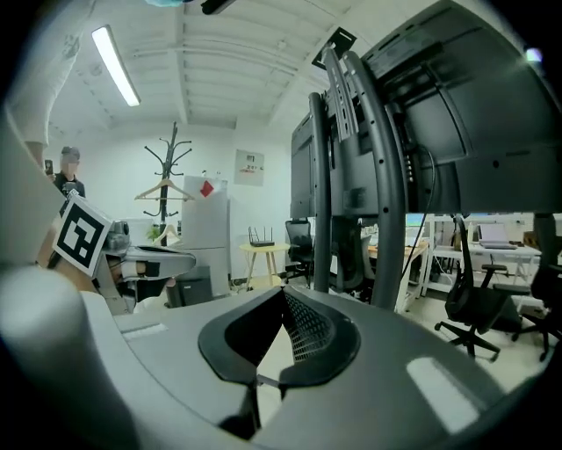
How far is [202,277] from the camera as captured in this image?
106.4cm

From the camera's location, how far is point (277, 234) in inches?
87.83

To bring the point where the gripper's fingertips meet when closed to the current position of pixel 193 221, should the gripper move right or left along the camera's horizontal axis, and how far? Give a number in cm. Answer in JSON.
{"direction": "left", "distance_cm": 100.3}

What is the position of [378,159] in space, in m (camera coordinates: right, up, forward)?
(0.178, 0.117, 0.200)

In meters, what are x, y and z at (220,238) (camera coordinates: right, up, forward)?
(-0.741, -0.192, 1.523)

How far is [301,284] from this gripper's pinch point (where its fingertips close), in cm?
213.3

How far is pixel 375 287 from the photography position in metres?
0.21

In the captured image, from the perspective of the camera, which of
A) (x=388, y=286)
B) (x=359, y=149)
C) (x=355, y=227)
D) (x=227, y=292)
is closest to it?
(x=388, y=286)

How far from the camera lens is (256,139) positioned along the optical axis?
206.4cm

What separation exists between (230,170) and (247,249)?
1355 millimetres

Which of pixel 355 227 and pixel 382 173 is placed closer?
pixel 382 173

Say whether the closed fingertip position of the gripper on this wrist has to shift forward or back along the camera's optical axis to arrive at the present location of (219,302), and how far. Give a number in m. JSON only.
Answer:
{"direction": "back", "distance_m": 0.033}

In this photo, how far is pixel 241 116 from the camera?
6.412 feet

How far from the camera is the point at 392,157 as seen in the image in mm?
179

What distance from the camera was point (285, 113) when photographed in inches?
77.33

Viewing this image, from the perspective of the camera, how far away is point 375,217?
12.53 inches

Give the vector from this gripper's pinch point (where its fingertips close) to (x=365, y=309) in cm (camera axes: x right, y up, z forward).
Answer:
(5.6, 0.2, -4.4)

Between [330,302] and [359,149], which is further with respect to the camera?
[359,149]

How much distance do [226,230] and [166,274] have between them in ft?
4.99

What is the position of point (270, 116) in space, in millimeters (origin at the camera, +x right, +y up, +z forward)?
(-212, 1918, 2010)

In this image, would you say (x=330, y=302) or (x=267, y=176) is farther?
(x=267, y=176)

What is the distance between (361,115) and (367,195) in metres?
0.25

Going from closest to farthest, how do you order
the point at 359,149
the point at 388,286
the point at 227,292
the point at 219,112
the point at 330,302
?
1. the point at 330,302
2. the point at 388,286
3. the point at 359,149
4. the point at 227,292
5. the point at 219,112

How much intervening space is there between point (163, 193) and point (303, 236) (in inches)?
81.90

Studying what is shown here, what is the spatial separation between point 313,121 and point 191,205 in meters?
1.49

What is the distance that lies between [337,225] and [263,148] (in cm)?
185.1

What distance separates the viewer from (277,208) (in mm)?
2227
